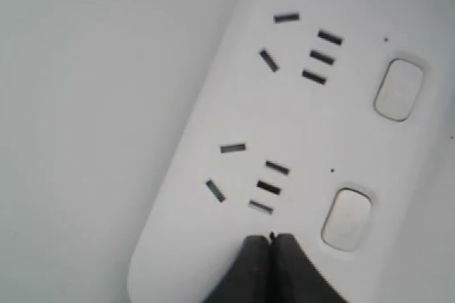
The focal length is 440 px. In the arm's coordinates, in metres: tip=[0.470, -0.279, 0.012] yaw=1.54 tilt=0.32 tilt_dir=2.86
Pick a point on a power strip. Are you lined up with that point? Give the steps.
Power strip: pixel (317, 115)
Spot straight below the gripper: (261, 255)
Offset right in the picture ~ 0.016 m
Offset up in the picture ~ 0.048 m
Picture right, in the arm's axes = (cos(yaw), sin(yaw)) = (cos(1.54), sin(1.54)) = (0.031, 1.000)
Picture up, in the arm's axes = (-sin(yaw), cos(yaw)) = (-1.000, 0.031)
Move = offset right * picture right + offset up * picture up = 0.016 * (0.031, 1.000) + 0.048 * (-1.000, 0.031) = (-0.048, 0.017) m
Target = tip + move = (0.470, -0.279) + (-0.048, 0.017) = (0.422, -0.262) m
Length of the move = sqrt((-0.048)**2 + 0.017**2) = 0.051 m
Lined up (within 0.02 m)? 0.051 >= 0.02, so no
